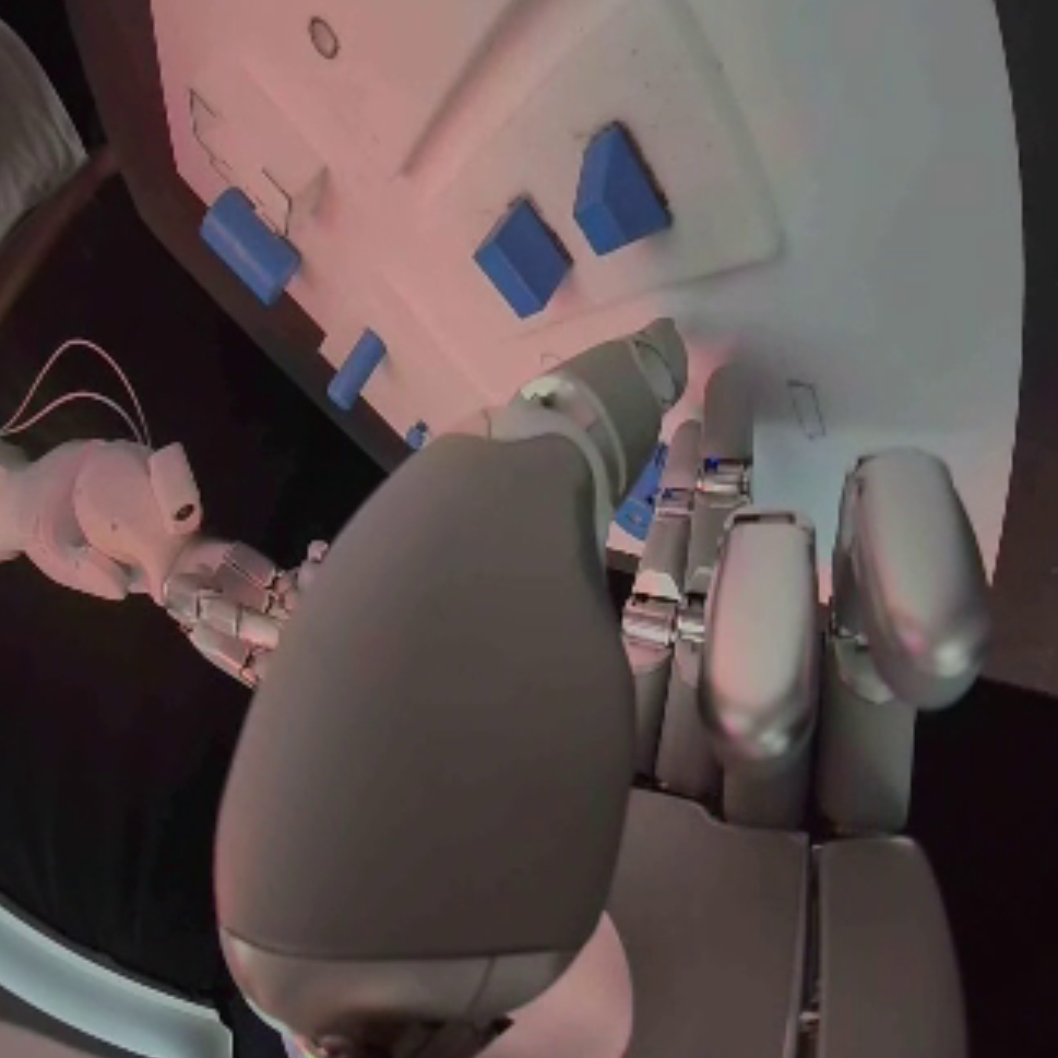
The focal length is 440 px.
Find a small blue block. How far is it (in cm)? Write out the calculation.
Location: (614, 204)
Edges: (590, 146), (634, 241)
Apparent span = sqrt((634 - 590)**2 + (241 - 146)**2) = 105 px
Physical span ~ 2.0 cm
Distance from the camera = focal length * physical span / apparent span = 440 * 2.0 / 105 = 8.4 cm
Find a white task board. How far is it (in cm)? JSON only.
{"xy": [794, 96], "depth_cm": 5.9}
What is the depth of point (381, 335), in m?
0.225
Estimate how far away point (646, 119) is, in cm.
7.5
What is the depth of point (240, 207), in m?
0.187
